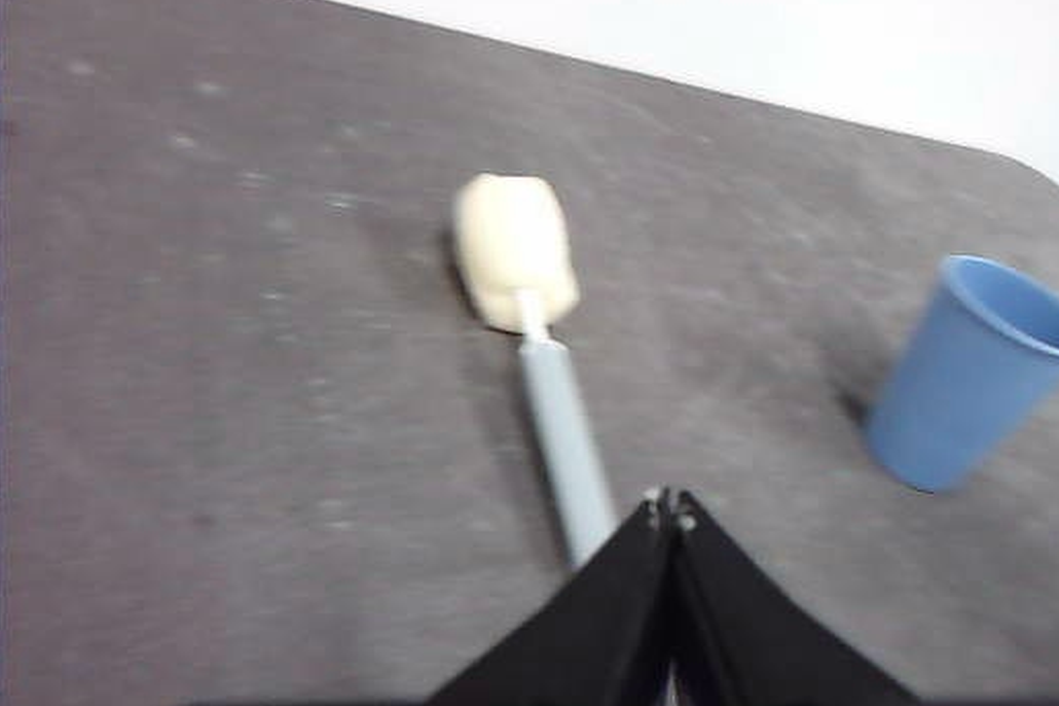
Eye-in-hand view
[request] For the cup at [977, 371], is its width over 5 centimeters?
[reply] yes
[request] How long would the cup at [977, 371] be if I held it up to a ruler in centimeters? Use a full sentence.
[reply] Measured along its longest side, the cup at [977, 371] is about 12.7 centimeters.
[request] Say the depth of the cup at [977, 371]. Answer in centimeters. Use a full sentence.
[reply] The cup at [977, 371] appears at a camera distance of 45.3 centimeters.
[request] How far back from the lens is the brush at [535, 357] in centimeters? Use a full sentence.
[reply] Measured from the camera, the brush at [535, 357] is 41.8 centimeters away.
